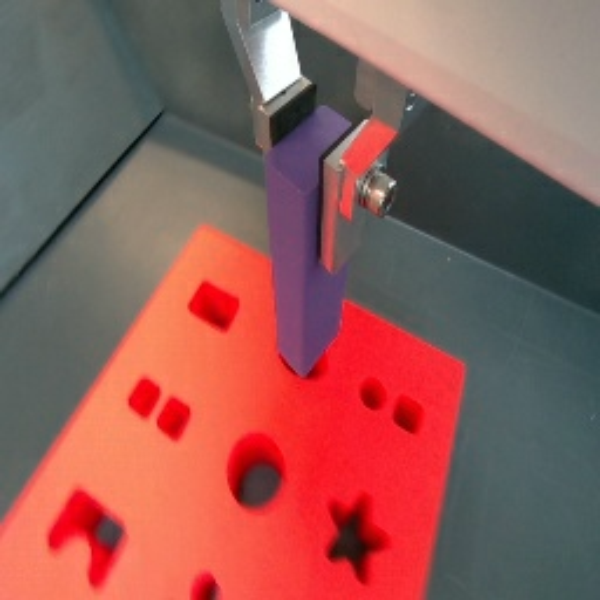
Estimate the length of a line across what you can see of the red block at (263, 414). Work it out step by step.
True span ≈ 25.6 cm
Endpoints: (76, 414), (458, 414)
Span in the image = 458 − 76 = 382 px
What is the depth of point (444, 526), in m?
0.26
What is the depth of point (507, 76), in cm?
6.1
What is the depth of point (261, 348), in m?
0.27
